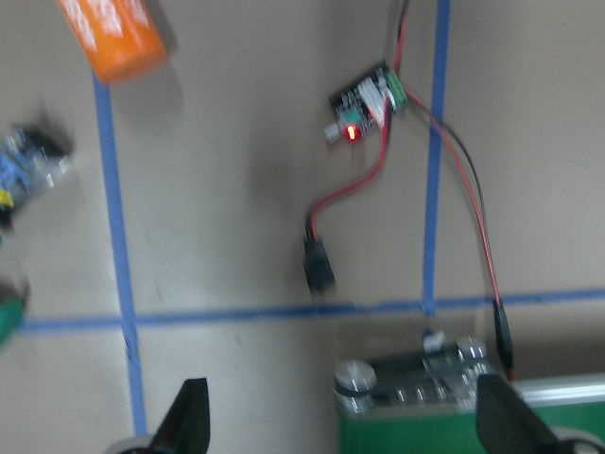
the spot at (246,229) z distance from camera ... 33cm.
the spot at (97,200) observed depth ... 32cm.
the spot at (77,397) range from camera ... 34cm.
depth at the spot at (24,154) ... 30cm.
